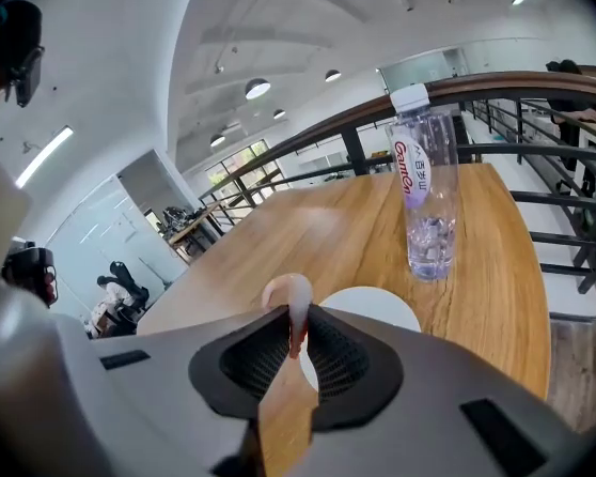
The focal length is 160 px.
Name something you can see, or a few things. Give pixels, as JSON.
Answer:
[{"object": "shrimp", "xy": [298, 301]}, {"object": "clear plastic bottle", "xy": [425, 196]}]

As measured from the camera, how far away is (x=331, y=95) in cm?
448.6

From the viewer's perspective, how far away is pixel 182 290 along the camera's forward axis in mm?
546

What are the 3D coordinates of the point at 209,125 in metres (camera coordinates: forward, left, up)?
(4.253, 2.917, 3.665)

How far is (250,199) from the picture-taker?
158.3 centimetres

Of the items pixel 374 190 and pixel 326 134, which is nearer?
pixel 374 190

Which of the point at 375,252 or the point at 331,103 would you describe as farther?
the point at 331,103

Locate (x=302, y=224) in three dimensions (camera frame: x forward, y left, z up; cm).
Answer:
(47.8, -1.4, 4.3)

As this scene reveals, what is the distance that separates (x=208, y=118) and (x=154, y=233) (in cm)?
389.5

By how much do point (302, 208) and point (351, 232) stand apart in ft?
0.866

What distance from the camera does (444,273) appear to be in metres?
0.170

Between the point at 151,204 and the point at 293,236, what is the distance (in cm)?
626.4

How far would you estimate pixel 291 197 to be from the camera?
71.3 centimetres

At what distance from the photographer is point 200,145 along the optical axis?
4.499 meters

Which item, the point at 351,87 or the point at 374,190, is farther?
the point at 351,87

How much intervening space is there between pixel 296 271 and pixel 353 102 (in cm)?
635.5

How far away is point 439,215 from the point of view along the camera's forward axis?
0.458 ft

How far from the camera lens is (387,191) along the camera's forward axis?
1.257 feet
